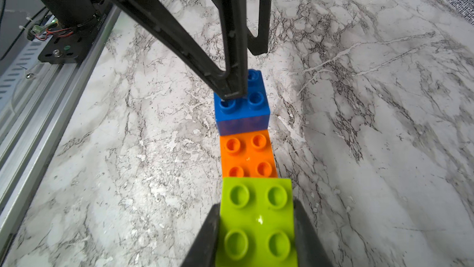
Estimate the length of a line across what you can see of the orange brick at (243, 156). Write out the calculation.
Real size: about 3.1 cm
Endpoints: (221, 160), (272, 153)
Size in the image = sqrt((272 - 221)^2 + (160 - 153)^2) = 51 px
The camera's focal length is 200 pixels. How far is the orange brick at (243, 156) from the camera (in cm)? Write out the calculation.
Depth = focal length * real size / size in the image = 200 * 3.1 / 51 = 12.2 cm
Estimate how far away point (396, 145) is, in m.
0.255
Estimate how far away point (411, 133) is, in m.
0.264
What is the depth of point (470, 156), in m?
0.248
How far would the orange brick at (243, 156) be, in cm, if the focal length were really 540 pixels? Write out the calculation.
Depth = focal length * real size / size in the image = 540 * 3.1 / 51 = 32.8 cm
